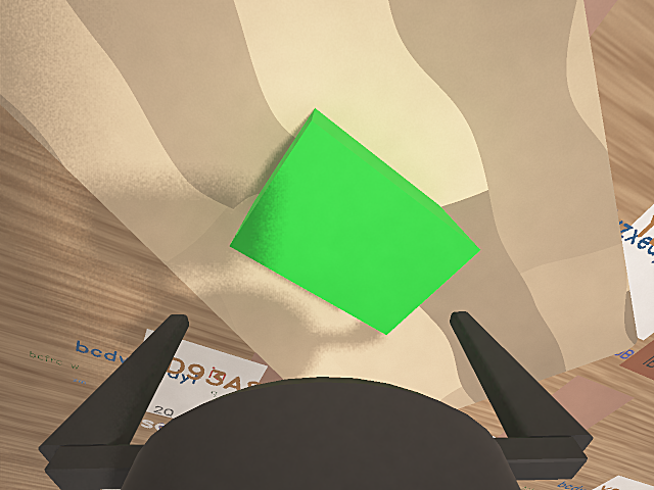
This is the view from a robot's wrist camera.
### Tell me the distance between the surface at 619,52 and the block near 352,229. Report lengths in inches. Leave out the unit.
5.1

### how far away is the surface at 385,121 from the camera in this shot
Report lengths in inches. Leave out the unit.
5.2

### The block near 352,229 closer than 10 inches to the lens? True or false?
True

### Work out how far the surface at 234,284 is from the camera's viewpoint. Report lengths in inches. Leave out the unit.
6.7

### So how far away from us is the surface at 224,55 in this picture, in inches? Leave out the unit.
4.7

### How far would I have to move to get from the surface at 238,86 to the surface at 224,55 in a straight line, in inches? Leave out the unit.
0.4

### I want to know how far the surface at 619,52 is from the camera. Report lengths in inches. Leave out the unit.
4.7

